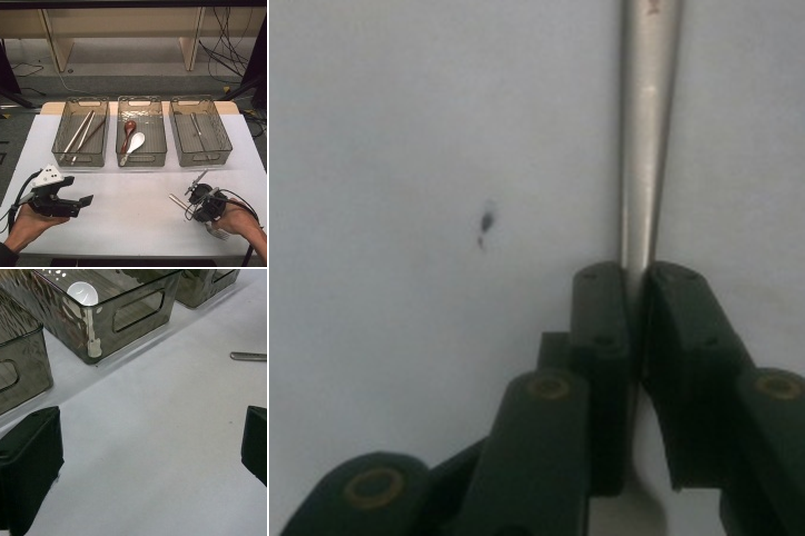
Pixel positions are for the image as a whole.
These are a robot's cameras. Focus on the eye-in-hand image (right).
The estimated depth of the metal fork at [647, 126] from the camera is 10.1 cm.
The range from the camera to point [710, 268] is 10.6 cm.
Point [491, 74] has a depth from the camera of 10.7 cm.
As the crow flies, the metal fork at [647, 126] to point [491, 74] is 3.4 cm.
